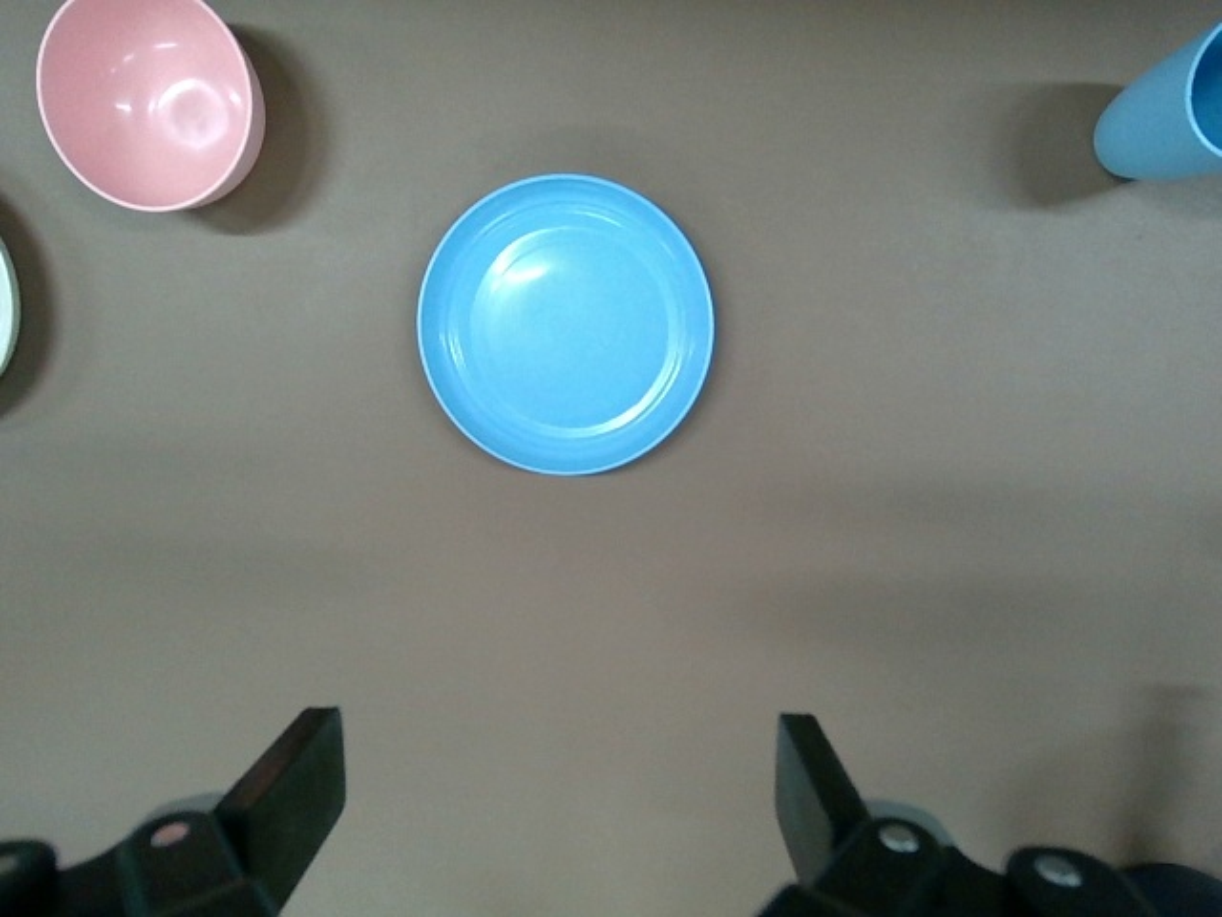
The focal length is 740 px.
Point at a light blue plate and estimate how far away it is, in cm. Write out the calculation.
Pixel: (566, 323)
Edge pixels: (518, 183), (614, 469)
Size in pixels = sqrt((614 - 518)^2 + (469 - 183)^2) = 302 px
Physical size: about 20.2 cm
Depth = focal length * physical size / size in pixels = 740 * 20.2 / 302 = 49.5 cm
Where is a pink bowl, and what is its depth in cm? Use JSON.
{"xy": [147, 100], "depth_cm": 49.1}
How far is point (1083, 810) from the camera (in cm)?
57.0
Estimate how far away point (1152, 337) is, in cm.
50.3
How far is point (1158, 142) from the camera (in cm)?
42.4
